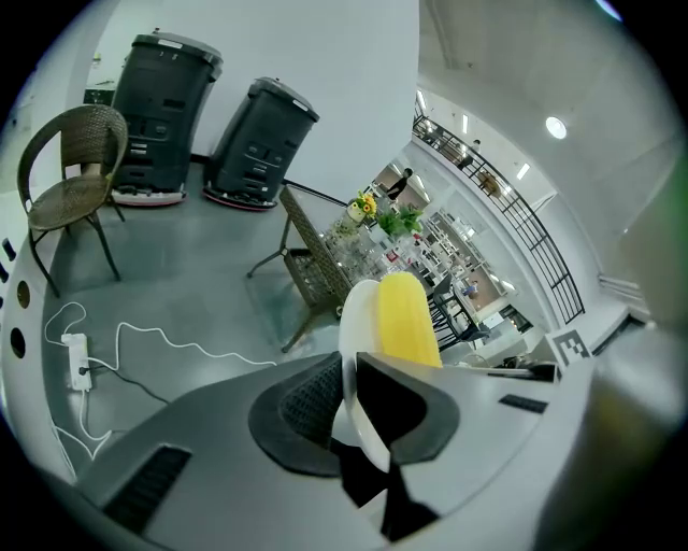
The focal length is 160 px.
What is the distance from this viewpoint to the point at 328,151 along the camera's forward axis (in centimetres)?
207.1

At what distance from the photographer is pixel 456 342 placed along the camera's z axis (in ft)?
6.87

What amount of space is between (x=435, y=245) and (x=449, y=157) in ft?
9.61

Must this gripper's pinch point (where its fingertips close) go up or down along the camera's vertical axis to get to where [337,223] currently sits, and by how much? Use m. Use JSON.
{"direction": "up", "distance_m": 0.316}

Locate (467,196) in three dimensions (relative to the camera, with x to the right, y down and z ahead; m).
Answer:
(3.489, -2.314, 3.821)

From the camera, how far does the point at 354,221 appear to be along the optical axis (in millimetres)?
994

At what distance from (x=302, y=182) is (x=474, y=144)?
16.809 feet

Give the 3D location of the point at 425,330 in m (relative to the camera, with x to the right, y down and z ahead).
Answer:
(0.069, 0.049, 0.132)

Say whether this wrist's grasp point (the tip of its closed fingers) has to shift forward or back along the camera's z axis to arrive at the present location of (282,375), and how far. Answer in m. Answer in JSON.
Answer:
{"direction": "back", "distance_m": 0.038}

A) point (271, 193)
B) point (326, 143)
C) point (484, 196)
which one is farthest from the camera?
point (484, 196)

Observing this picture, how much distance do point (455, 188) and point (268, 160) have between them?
5087 millimetres

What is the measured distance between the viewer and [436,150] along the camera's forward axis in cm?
395.2

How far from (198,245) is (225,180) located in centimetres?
59.3

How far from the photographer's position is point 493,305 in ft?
14.25

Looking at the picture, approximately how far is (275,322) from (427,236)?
4.83 metres

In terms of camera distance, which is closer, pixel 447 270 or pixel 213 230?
pixel 213 230

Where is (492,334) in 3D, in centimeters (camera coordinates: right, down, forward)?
(495.9, 197.9, 425.8)

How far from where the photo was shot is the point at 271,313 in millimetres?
942

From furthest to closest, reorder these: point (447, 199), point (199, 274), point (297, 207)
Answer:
point (447, 199) → point (199, 274) → point (297, 207)

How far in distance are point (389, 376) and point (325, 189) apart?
123.69 inches

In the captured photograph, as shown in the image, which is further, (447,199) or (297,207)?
(447,199)

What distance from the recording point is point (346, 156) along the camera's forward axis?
2321 millimetres

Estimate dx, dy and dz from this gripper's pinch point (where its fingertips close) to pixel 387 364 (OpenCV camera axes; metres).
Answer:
(0.016, -0.002, -0.023)

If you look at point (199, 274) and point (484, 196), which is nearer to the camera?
point (199, 274)

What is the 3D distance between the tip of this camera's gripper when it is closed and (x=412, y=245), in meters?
0.76

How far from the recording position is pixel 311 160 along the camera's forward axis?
205.6 cm

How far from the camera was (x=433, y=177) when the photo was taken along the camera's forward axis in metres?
4.28
